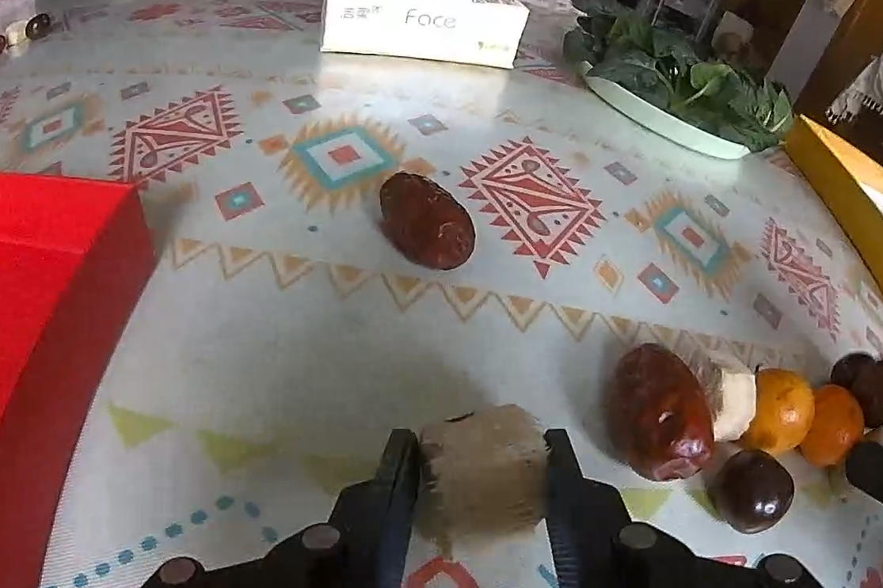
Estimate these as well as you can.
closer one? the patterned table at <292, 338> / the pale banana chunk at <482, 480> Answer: The pale banana chunk
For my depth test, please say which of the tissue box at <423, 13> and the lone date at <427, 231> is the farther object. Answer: The tissue box
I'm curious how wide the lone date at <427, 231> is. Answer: About 1.1 in
